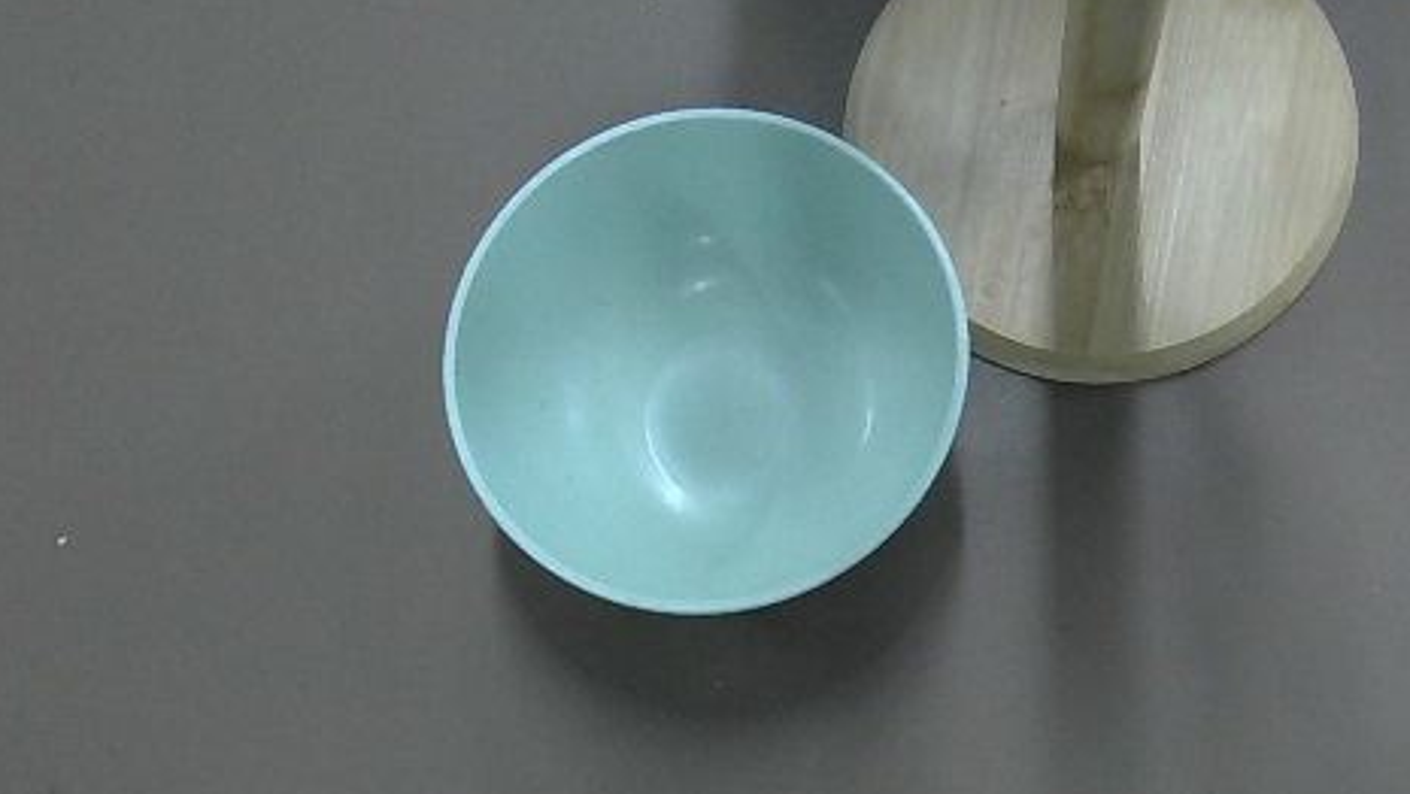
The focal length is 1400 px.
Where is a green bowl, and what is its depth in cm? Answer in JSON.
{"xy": [711, 356], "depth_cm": 40.4}
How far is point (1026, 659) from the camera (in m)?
0.395
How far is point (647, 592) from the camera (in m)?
0.357
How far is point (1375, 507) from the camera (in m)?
0.397
